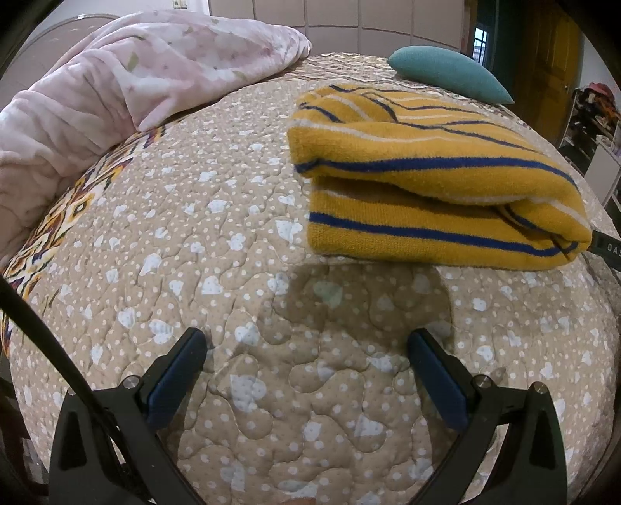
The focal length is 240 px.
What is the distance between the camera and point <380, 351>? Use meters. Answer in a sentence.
Point <380, 351> lies at roughly 0.098 meters from the camera.

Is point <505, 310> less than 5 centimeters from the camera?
no

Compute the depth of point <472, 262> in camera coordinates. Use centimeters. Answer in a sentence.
The camera is separated from point <472, 262> by 11.3 centimeters.

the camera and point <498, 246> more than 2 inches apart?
yes

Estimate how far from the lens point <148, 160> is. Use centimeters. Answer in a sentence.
Point <148, 160> lies at roughly 22.4 centimeters from the camera.

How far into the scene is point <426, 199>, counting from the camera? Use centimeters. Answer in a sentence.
Measured from the camera, point <426, 199> is 11.7 centimeters away.

